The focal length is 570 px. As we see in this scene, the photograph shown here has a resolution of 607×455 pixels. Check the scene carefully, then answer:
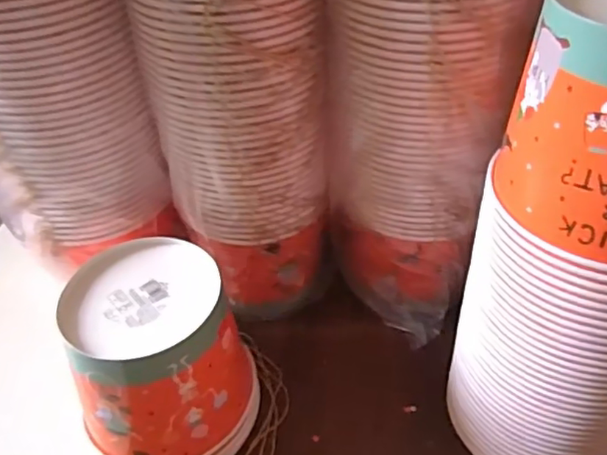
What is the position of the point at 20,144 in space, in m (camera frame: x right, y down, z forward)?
(-0.247, -0.075, 0.501)

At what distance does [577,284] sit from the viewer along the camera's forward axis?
1.230 feet

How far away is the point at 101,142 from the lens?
20.50 inches

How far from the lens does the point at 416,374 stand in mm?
586

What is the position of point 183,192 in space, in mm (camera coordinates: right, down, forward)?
(-115, -35, 552)

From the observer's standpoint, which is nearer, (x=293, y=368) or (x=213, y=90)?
(x=213, y=90)

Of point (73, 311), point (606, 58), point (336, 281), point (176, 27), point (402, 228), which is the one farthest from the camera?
point (336, 281)

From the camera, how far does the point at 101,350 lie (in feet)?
1.485

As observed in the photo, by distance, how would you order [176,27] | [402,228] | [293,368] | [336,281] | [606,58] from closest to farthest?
[606,58] → [176,27] → [402,228] → [293,368] → [336,281]

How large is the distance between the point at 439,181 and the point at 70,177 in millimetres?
334

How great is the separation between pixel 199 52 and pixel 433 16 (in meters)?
0.177

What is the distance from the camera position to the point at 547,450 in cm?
47.2

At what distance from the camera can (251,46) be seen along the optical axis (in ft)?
1.415

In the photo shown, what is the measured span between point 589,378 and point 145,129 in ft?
1.417

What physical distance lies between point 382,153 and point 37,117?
0.961 ft

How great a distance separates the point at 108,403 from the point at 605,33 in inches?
16.86

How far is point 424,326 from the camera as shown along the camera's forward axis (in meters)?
0.643

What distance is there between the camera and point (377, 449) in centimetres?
53.9

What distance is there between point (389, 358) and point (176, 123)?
31.9 centimetres

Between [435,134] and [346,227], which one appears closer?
[435,134]

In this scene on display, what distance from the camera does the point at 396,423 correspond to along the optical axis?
1.817 feet

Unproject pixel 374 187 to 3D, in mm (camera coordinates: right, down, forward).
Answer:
(64, -38, 510)

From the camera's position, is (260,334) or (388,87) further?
(260,334)
